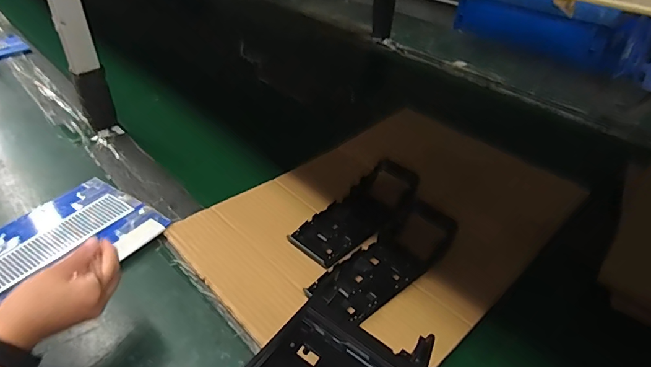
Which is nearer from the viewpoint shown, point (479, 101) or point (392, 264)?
point (392, 264)

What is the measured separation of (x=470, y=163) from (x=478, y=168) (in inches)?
0.66

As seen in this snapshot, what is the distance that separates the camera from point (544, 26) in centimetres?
173.9

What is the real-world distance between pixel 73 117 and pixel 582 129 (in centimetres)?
114.8

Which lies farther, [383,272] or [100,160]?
[100,160]

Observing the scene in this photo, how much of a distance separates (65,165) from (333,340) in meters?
0.707

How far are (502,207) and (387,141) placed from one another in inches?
9.40

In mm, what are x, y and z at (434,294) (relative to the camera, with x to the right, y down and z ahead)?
(141, 143, 546)

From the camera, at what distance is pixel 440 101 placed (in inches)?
46.91

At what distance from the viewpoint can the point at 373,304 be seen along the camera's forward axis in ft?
1.664

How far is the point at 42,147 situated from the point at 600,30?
5.893 ft

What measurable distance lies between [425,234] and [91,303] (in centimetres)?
41.6

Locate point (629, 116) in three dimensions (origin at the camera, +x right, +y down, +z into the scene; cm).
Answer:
(73.3, -16.1, 102.2)

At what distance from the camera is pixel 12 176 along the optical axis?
0.722 metres

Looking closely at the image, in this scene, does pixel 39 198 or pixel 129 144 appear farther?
pixel 129 144

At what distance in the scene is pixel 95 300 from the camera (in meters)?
0.401

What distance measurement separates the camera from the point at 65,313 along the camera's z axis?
1.272 ft

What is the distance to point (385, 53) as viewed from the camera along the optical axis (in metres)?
1.310

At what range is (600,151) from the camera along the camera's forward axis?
0.971 m

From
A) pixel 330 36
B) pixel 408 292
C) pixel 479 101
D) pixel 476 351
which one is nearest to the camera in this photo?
pixel 476 351

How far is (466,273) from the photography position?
0.568 m

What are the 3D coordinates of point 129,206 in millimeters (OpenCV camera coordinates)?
(-294, 34, 634)

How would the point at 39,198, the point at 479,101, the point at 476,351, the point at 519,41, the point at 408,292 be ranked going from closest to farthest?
the point at 476,351 < the point at 408,292 < the point at 39,198 < the point at 479,101 < the point at 519,41
